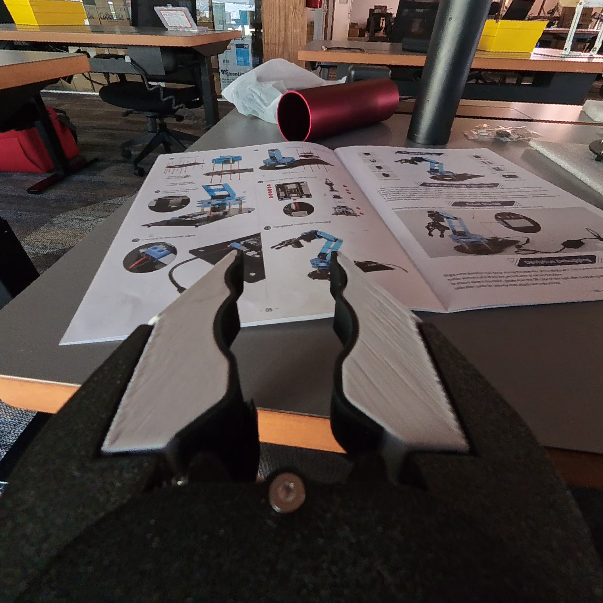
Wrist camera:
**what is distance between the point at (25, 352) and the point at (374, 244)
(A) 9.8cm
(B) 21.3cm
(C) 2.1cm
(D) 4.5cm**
(B)

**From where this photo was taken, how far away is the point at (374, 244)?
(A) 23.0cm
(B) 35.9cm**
(A)

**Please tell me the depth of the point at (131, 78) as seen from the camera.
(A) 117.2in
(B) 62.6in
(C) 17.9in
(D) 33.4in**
(A)

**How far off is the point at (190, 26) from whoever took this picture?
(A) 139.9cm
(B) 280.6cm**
(A)

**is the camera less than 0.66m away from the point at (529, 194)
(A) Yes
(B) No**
(A)

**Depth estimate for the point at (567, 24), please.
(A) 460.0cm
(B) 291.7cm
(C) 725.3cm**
(A)

